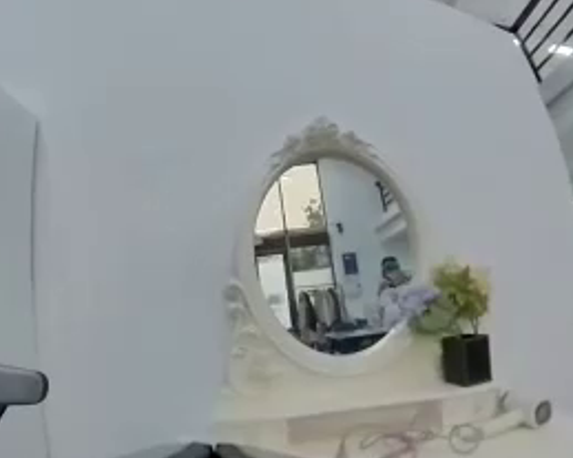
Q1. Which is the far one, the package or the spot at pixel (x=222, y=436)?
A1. No package in this image

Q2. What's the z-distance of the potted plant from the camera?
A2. Approximately 33.5in

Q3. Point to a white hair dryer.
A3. (x=505, y=417)

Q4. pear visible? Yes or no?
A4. No

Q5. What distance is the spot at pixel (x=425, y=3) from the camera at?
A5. Approximately 50.2in

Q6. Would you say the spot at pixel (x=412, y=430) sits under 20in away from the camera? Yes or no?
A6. No

